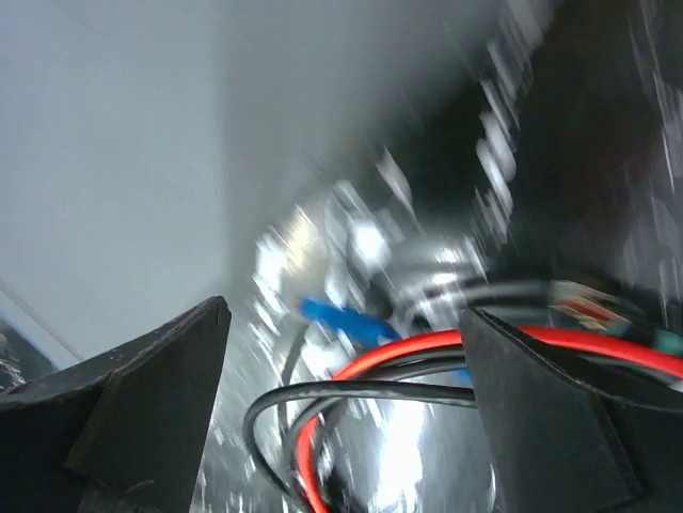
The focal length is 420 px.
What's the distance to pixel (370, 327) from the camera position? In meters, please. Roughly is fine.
0.20 meters

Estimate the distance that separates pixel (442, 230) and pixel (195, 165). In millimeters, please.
116 millimeters

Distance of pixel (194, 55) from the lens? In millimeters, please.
171 millimeters

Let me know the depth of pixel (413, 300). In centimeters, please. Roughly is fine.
19 centimeters

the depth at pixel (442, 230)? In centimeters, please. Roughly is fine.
17 centimeters

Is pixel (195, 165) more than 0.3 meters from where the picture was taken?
no

